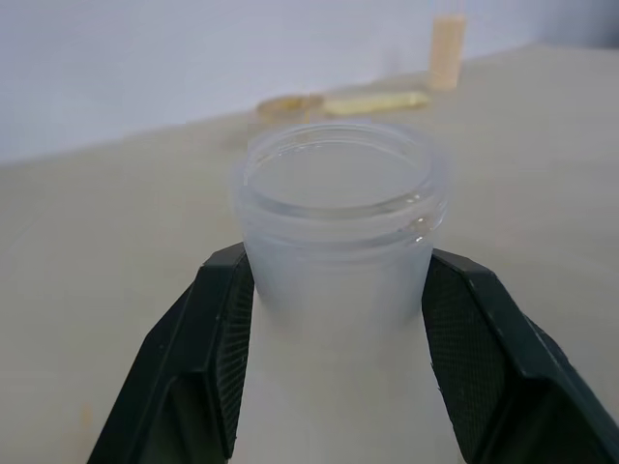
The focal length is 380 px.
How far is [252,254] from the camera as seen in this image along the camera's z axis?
0.081 meters

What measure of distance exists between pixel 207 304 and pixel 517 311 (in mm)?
54

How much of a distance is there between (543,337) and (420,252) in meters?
0.027

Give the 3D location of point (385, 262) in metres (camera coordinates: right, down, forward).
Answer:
(0.015, 0.006, 0.077)

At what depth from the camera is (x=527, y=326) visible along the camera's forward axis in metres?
0.062

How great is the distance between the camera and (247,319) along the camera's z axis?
75mm

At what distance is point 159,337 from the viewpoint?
0.064 meters

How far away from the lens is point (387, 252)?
7.7 centimetres

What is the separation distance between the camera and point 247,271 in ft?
0.255

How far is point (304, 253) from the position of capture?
7.7 centimetres

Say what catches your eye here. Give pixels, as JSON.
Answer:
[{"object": "bottle", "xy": [338, 251]}]

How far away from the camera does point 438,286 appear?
0.079 metres

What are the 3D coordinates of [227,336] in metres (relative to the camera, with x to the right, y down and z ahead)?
(-0.014, 0.018, 0.065)
